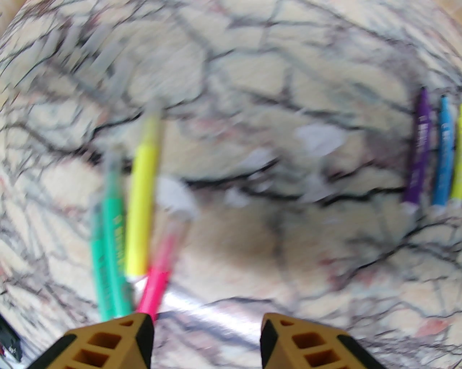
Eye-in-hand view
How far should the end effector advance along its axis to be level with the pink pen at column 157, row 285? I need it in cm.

5.1

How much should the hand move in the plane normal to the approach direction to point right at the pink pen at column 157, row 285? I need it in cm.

left: 3.8 and down: 4.9

